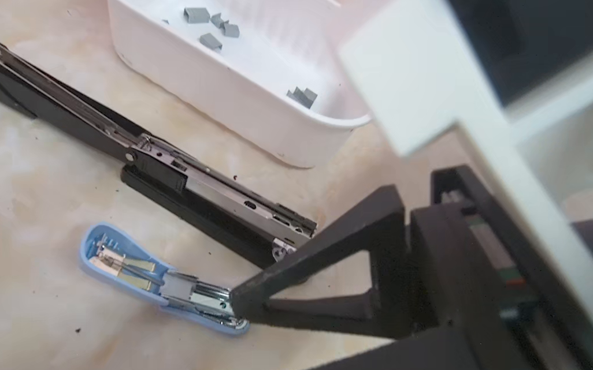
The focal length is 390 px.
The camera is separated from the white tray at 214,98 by 312 mm.
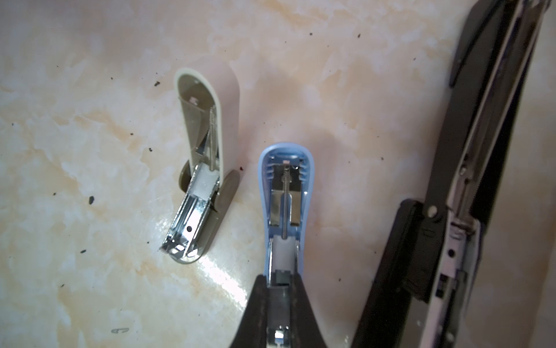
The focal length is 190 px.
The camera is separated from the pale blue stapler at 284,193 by 105 mm.
